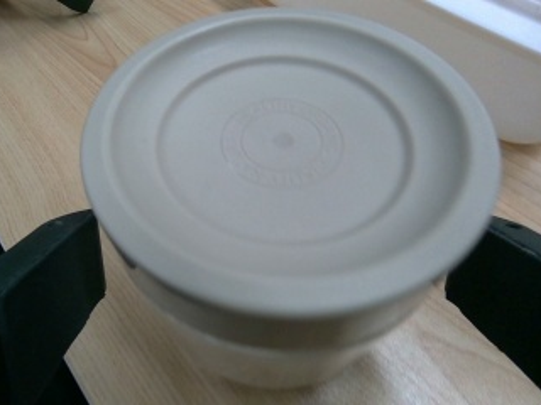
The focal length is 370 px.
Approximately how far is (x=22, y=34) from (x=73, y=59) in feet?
0.17

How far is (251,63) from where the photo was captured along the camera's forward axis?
0.10 meters

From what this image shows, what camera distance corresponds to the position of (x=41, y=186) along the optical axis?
0.545 ft

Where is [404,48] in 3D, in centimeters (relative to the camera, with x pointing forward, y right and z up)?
(9.6, 3.4, 3.9)

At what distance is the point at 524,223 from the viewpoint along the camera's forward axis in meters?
0.16

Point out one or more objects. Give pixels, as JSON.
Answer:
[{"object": "container", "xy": [289, 194]}]

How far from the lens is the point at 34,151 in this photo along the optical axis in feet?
0.58

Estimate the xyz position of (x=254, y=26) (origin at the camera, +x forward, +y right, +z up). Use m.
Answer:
(0.102, -0.005, 0.049)

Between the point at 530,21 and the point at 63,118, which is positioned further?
the point at 530,21

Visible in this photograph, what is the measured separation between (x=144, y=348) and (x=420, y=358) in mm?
97

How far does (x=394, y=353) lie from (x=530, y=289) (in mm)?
71

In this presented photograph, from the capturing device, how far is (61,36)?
9.25 inches

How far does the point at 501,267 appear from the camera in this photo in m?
0.08

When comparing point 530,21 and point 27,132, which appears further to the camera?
point 530,21

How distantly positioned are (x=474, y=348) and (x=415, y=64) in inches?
3.98

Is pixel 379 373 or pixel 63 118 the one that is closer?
pixel 379 373

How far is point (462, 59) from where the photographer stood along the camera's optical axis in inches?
6.50

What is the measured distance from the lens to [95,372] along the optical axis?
0.12 m
